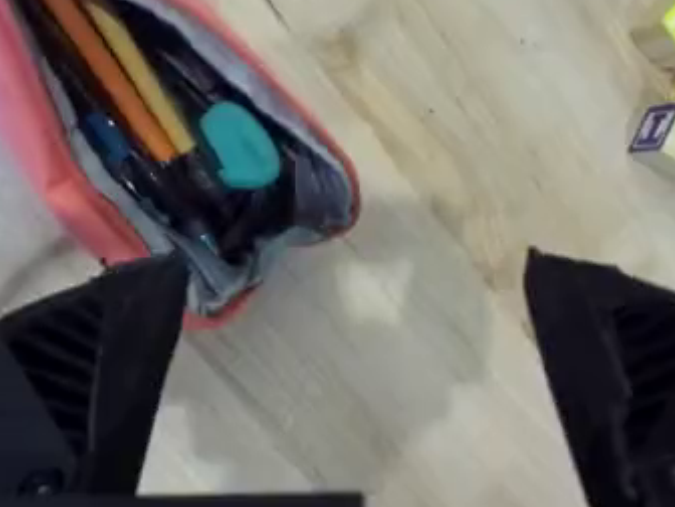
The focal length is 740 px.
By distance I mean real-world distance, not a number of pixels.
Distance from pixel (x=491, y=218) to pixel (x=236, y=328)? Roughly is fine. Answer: The estimated distance from pixel (x=491, y=218) to pixel (x=236, y=328) is 15 cm.
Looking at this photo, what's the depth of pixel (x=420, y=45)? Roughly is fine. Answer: The range from the camera to pixel (x=420, y=45) is 37 cm.
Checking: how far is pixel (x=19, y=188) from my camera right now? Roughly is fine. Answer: From the lens, pixel (x=19, y=188) is about 34 cm away.
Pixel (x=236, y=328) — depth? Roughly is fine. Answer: In this image, the depth of pixel (x=236, y=328) is roughly 37 cm.
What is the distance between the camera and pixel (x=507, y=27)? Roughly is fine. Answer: Measured from the camera, pixel (x=507, y=27) is 38 cm away.
